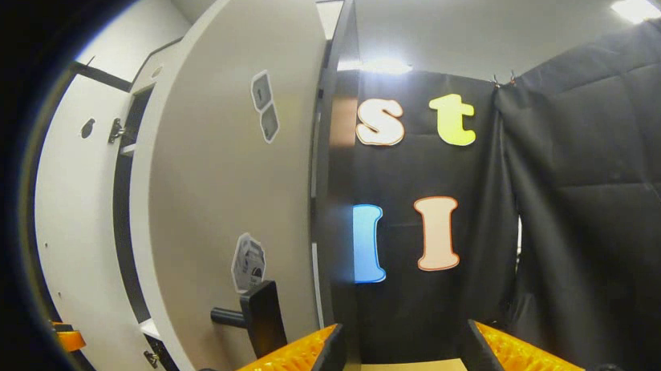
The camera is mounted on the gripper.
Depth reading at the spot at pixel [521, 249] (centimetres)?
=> 74.3 cm
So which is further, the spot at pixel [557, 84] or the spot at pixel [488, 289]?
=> The spot at pixel [488, 289]
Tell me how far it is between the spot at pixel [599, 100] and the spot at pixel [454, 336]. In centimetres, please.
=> 114.4 cm
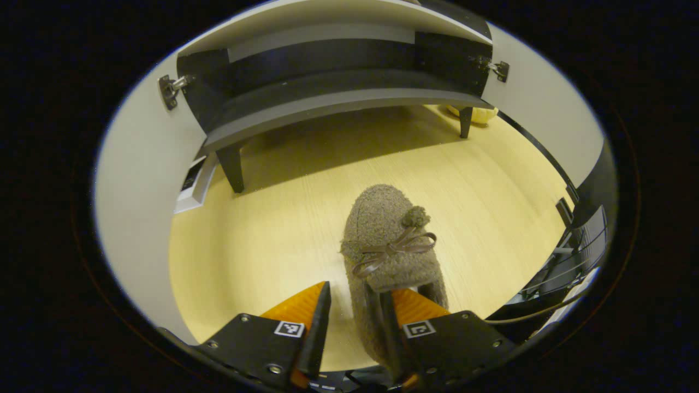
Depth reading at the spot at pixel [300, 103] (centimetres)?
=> 18.0 cm
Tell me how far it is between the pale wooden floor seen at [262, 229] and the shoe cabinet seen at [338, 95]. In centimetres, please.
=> 21.6 cm
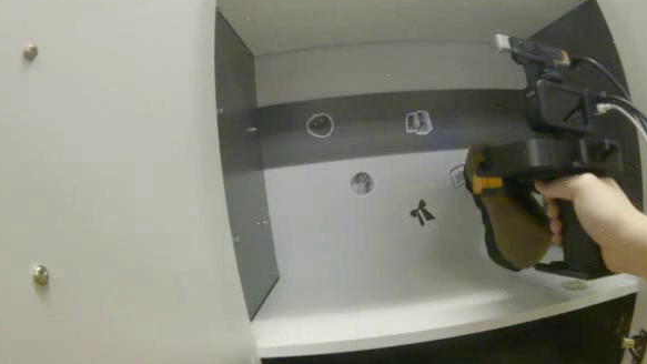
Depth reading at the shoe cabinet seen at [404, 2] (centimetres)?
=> 42.4 cm
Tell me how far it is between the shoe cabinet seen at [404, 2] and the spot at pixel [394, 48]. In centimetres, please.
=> 12.9 cm
